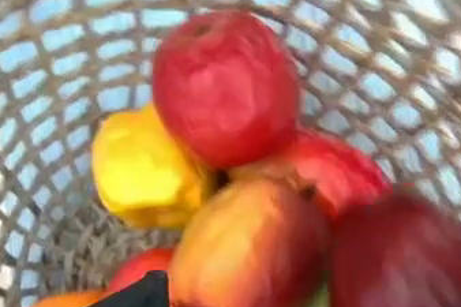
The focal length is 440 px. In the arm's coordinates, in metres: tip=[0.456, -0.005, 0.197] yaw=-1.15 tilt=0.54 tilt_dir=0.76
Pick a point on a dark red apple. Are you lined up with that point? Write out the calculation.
Dark red apple: pixel (405, 292)
Spot straight below the gripper: (347, 286)
Gap right in the picture ≈ 0.019 m
Gap up in the picture ≈ -0.002 m
Picture right, in the arm's axes = (cos(yaw), sin(yaw)) = (cos(-1.15), sin(-1.15)) = (0.408, -0.913)
Picture up, in the arm's axes = (-sin(yaw), cos(yaw)) = (0.913, 0.408)
Move = gap right * picture right + gap up * picture up = 0.019 * (0.408, -0.913) + (-0.002) * (0.913, 0.408) = (0.006, -0.018) m
New position = tip + move = (0.456, -0.005) + (0.006, -0.018) = (0.462, -0.023) m
Length of the move = sqrt(0.006^2 + (-0.018)^2) = 0.019 m
Lined up (within 0.02 m)? 0.019 < 0.02, so yes
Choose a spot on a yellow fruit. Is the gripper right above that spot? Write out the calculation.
Yellow fruit: pixel (138, 169)
Spot straight below the gripper: (347, 286)
Gap right in the picture ≈ -0.123 m
Gap up in the picture ≈ 0.064 m
Picture right, in the arm's axes = (cos(yaw), sin(yaw)) = (cos(-1.15), sin(-1.15)) = (0.408, -0.913)
Picture up, in the arm's axes = (-sin(yaw), cos(yaw)) = (0.913, 0.408)
Move = gap right * picture right + gap up * picture up = -0.123 * (0.408, -0.913) + 0.064 * (0.913, 0.408) = (0.008, 0.138) m
New position = tip + move = (0.456, -0.005) + (0.008, 0.138) = (0.464, 0.133) m
Length of the move = sqrt(0.008^2 + 0.138^2) = 0.138 m
Lined up (within 0.02 m)? 0.138 >= 0.02, so no
